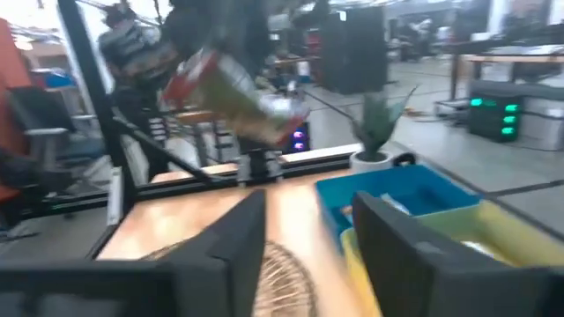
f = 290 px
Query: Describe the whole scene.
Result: A wooden-topped table holds a round woven mat, open bins and a potted plant, with dark gripper fingers in the foreground. Above the table, a blurry packet-like object is near another dark robotic-looking device. Behind it is a large indoor workspace with chairs, tables and equipment on a grey floor.
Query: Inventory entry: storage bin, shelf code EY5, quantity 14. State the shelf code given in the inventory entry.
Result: EY5
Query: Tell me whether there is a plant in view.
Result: Yes, there is a green plant in a pale pot.
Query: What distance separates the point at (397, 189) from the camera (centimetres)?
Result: 65
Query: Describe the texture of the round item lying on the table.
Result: It has a brown, woven-looking texture.
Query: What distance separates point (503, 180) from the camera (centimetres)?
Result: 237
